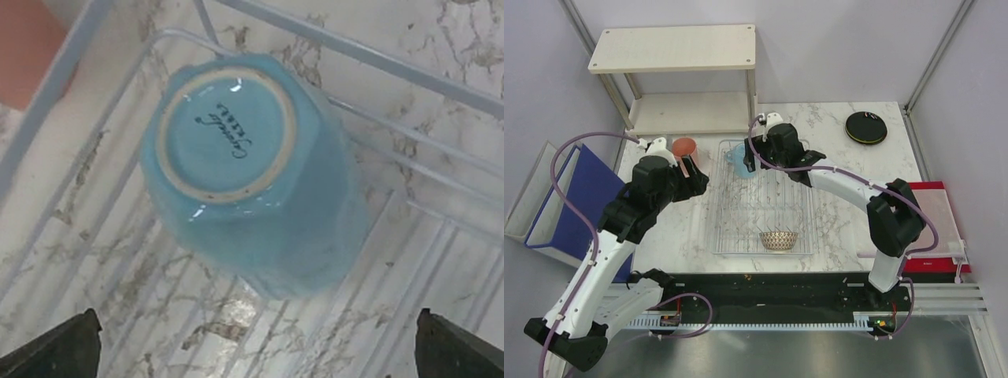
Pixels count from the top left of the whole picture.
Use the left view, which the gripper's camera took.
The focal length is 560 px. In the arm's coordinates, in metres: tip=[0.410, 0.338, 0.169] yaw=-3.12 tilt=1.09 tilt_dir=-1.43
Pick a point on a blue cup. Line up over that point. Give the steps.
Blue cup: at (252, 180)
Going straight down, the gripper lands at: (323, 351)
Gap right in the picture ≈ -0.005 m
Gap up in the picture ≈ 0.048 m
Picture right, in the arm's axes = (cos(yaw), sin(yaw)) = (cos(-3.12), sin(-3.12)) = (-1.000, -0.022)
Picture up, in the arm's axes = (-sin(yaw), cos(yaw)) = (0.022, -1.000)
Move = gap right * picture right + gap up * picture up = -0.005 * (-1.000, -0.022) + 0.048 * (0.022, -1.000) = (0.006, -0.048) m
New position = tip + move = (0.410, 0.338) + (0.006, -0.048) = (0.416, 0.290) m
Length of the move = sqrt(0.006^2 + (-0.048)^2) = 0.048 m
Lined up before the move (within 0.02 m)? 0.048 >= 0.02, so no
